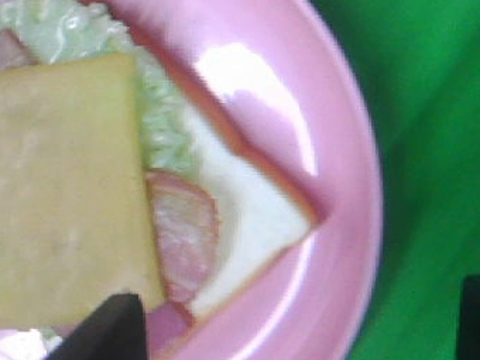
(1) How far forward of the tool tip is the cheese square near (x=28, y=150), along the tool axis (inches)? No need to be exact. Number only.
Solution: 5
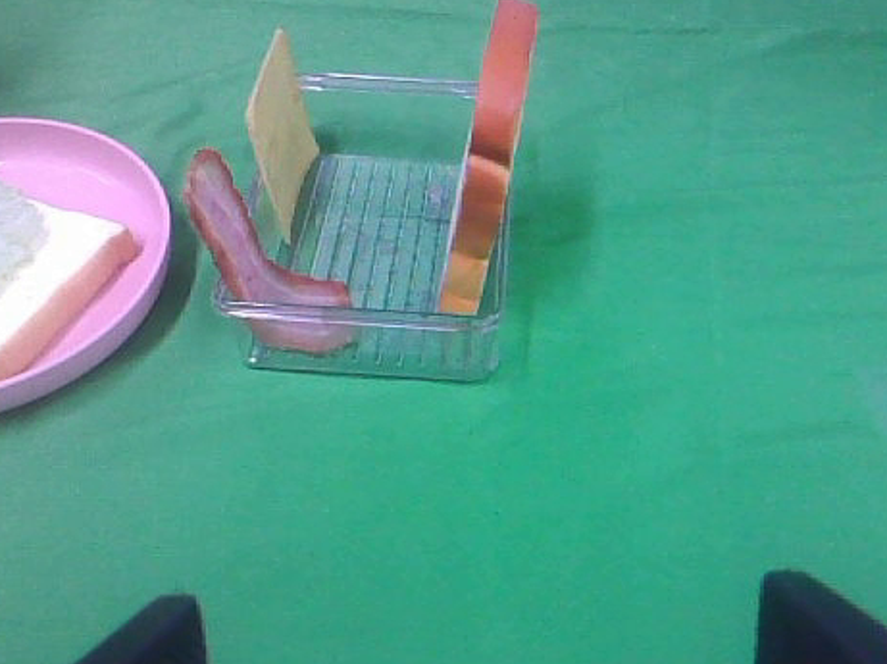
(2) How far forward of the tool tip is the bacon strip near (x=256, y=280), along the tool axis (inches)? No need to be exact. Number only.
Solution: 14
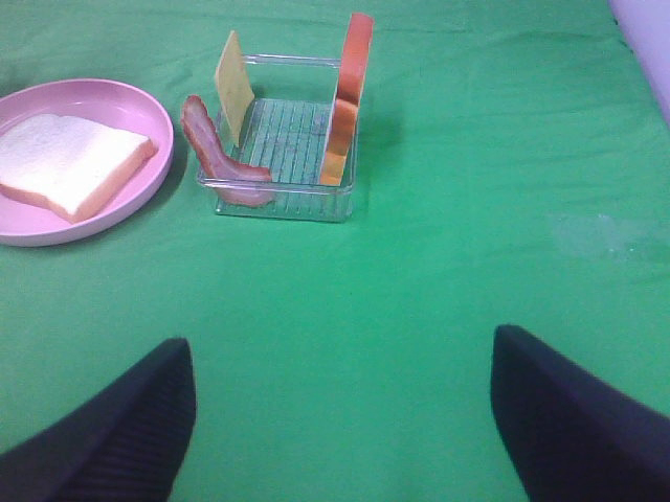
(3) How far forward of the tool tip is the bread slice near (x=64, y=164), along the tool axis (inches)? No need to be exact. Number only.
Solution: 14
